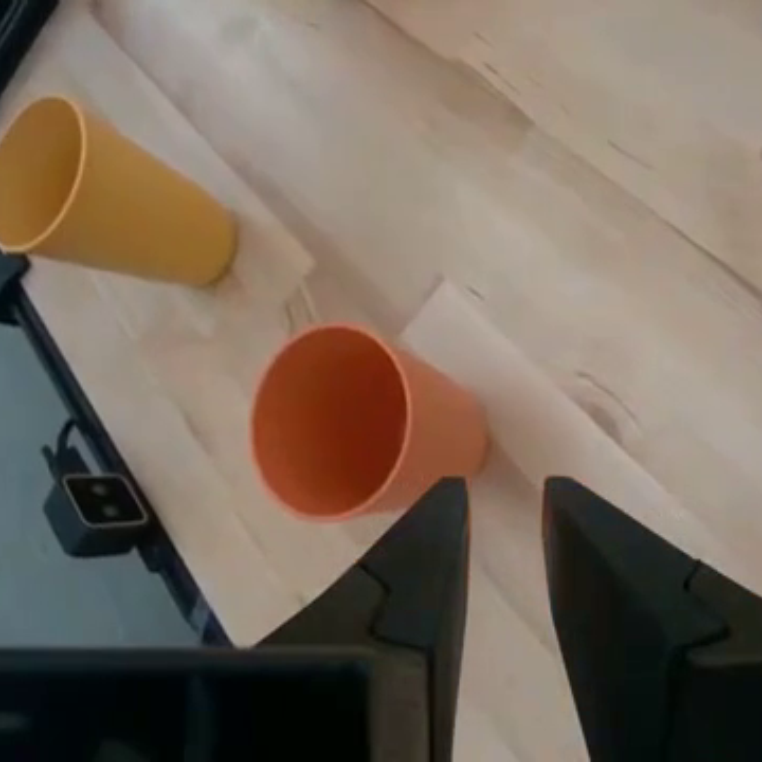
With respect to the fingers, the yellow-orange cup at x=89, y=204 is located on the left.
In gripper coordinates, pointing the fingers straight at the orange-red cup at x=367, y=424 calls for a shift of 0.050 m to the left and 0.081 m down.
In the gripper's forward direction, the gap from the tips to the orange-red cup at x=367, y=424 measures 0.214 m.
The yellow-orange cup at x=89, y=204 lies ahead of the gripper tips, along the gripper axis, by 0.261 m.
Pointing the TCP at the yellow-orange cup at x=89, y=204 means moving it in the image up.
